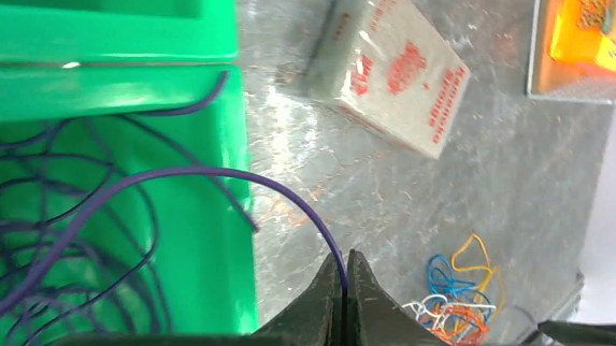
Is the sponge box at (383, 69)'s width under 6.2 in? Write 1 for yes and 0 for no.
1
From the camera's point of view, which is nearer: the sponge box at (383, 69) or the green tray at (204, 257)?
green tray
